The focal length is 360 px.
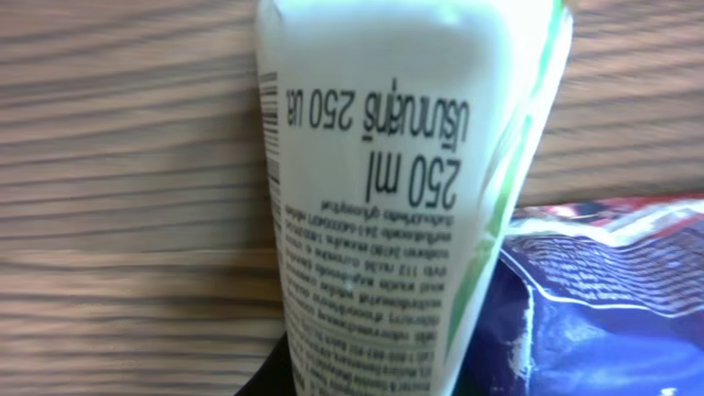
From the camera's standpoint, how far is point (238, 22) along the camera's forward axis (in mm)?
104

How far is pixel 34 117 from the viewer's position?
0.102 m

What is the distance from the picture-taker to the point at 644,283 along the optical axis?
106mm

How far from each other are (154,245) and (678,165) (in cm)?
17.0

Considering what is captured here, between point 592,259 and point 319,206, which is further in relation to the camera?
point 592,259

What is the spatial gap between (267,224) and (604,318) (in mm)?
103

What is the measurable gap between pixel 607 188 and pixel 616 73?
37 millimetres

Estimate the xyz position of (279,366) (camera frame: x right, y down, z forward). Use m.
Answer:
(-0.013, 0.030, 0.064)

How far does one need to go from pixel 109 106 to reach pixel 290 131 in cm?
7.4

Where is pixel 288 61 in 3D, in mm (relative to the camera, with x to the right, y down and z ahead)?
(-11, -24, 62)

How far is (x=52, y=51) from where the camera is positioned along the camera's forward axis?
0.101 metres

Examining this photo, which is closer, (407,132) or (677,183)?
(407,132)

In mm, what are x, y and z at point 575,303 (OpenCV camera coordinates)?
(65, 30, 103)

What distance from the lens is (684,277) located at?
106mm

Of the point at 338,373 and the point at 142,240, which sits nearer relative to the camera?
the point at 338,373

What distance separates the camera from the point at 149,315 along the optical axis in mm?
109

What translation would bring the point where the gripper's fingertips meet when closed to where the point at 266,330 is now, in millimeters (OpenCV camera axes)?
(-26, 8, 17)

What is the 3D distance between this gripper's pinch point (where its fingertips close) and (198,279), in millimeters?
50

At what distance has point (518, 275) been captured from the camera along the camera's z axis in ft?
0.338

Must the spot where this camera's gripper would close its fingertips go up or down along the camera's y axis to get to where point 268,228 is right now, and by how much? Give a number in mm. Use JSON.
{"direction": "up", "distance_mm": 25}

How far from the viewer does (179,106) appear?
0.105 meters

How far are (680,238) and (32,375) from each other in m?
0.202

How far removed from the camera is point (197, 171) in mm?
107

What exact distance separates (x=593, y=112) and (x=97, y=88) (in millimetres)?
152

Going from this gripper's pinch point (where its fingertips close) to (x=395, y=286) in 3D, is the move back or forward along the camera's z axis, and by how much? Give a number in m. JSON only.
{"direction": "back", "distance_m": 0.037}
